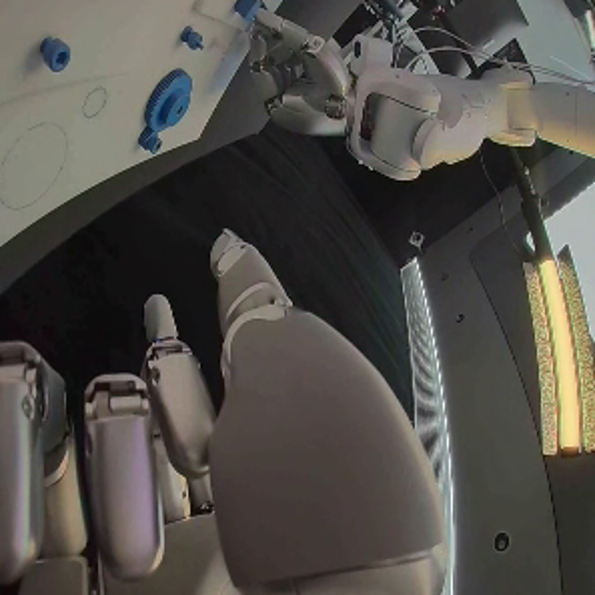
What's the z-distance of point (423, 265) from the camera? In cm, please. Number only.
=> 259.3
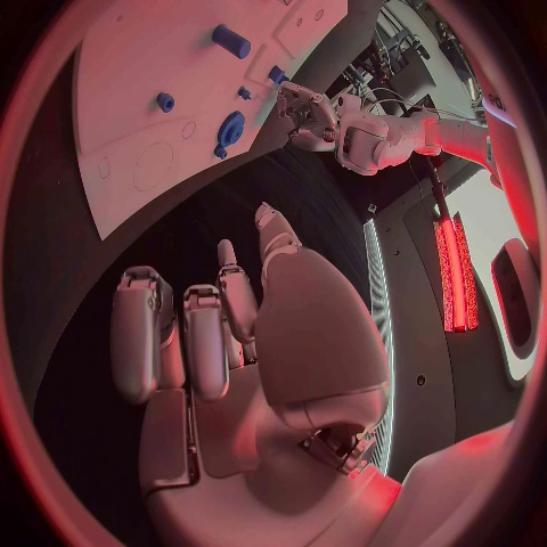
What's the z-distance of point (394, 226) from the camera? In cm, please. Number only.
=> 180.3
